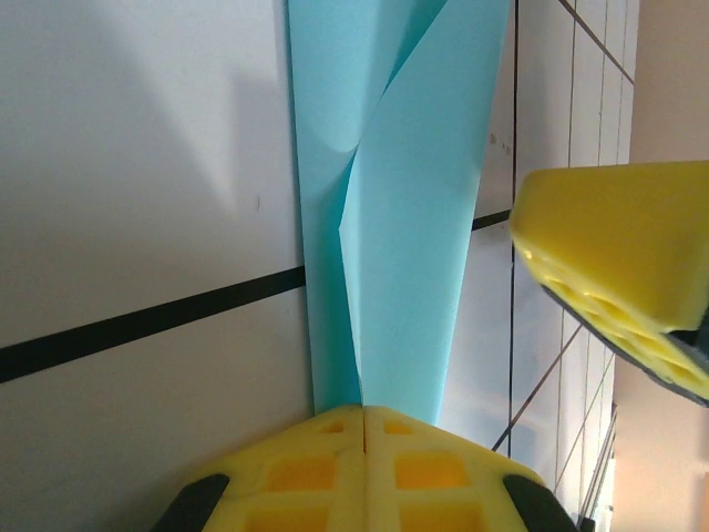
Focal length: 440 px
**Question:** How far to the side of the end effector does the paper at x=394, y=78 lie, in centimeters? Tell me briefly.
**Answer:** Close to 0.7 centimeters to the right.

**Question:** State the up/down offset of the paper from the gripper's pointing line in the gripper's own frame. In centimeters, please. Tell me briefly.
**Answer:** Looks like 6.7 centimeters up.

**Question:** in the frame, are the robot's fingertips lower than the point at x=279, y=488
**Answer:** No.

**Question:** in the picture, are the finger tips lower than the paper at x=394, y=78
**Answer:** Yes.

